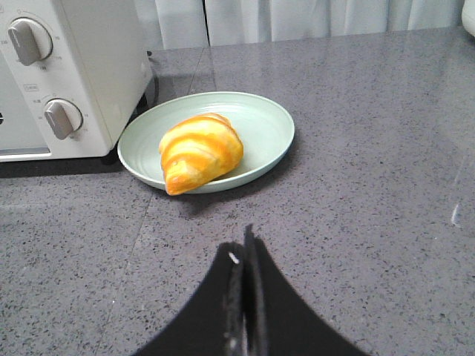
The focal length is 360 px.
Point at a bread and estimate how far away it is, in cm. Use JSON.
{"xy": [202, 148], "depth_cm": 32.5}
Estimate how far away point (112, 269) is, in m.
0.299
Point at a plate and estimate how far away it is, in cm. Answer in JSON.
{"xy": [263, 124], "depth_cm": 44.3}
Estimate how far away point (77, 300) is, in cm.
27.9
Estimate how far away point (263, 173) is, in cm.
35.5
